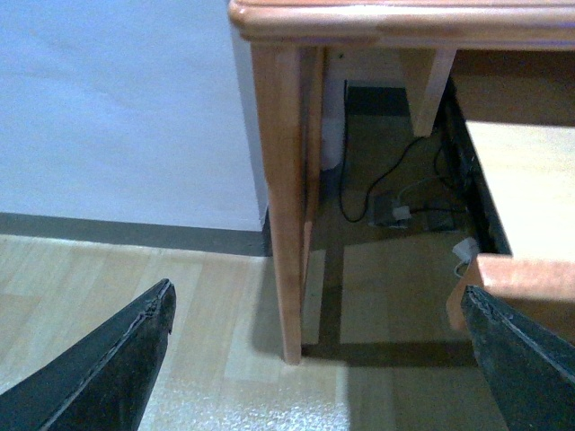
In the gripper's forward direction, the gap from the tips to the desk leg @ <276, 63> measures nine inches.
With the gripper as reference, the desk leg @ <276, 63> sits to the left.
